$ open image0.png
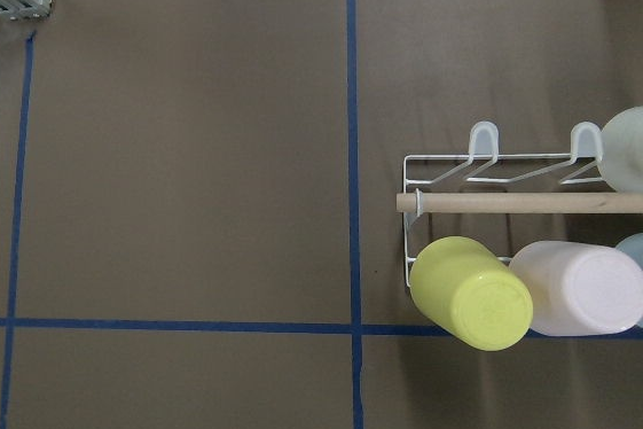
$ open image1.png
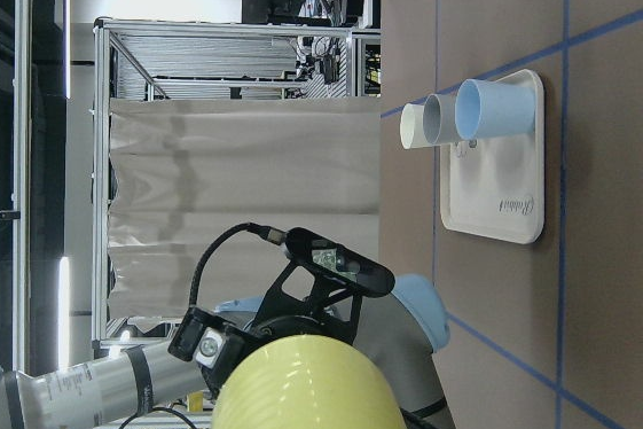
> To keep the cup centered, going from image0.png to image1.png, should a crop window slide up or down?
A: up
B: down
A
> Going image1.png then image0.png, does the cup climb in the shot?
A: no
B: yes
A
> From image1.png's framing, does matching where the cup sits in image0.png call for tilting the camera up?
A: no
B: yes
B
